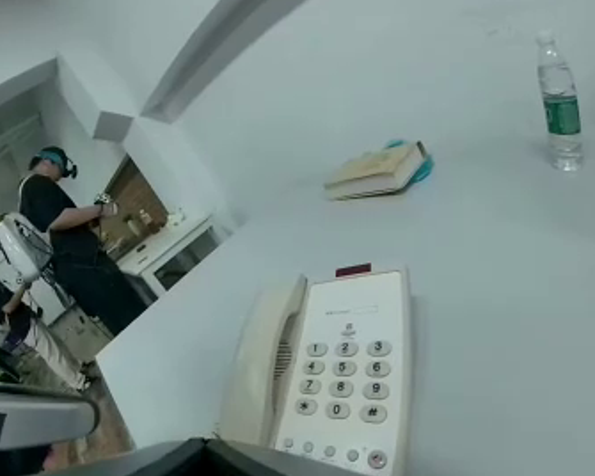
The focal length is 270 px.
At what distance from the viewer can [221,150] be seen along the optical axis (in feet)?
4.969

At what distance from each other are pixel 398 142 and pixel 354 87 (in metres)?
0.331

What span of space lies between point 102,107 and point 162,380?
5.541 ft

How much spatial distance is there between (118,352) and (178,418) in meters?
0.344

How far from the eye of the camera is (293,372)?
236 mm

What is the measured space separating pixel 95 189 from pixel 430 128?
3597 mm

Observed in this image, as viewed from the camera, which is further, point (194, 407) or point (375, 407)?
point (194, 407)

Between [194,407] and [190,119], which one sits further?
[190,119]

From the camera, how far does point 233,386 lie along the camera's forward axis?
0.744 ft

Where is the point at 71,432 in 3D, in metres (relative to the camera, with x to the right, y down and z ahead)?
(-0.131, 0.114, 0.095)

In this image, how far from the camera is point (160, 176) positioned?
1.693m

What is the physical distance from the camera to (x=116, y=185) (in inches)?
98.32

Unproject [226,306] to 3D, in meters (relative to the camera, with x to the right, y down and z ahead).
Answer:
(-0.133, 0.129, 0.496)

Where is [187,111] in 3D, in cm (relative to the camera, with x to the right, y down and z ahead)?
(-58.1, -76.3, 147.2)

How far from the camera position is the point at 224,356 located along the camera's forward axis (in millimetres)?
364

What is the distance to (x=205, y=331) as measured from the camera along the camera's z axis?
0.444m

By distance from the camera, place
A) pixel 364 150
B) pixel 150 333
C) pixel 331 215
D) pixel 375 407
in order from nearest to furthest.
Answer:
pixel 375 407
pixel 150 333
pixel 331 215
pixel 364 150

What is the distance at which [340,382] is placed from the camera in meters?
0.212

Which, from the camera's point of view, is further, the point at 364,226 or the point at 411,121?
the point at 411,121

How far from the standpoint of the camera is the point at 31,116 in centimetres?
230.6

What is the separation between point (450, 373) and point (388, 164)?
496 millimetres

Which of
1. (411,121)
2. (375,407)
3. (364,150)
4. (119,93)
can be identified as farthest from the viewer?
(119,93)

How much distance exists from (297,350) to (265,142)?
1.217 meters
